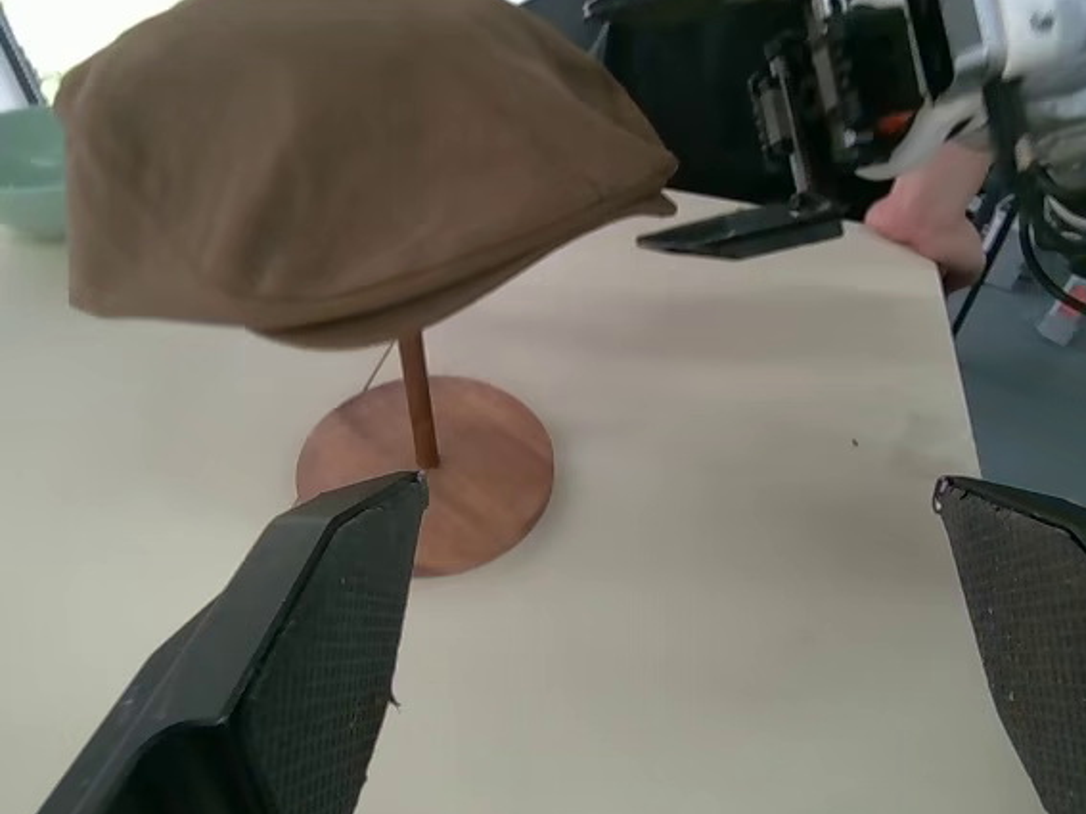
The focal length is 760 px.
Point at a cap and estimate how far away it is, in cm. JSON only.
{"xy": [366, 152], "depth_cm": 23.7}
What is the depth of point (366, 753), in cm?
8.2
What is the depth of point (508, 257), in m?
0.25
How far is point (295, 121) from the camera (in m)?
0.23
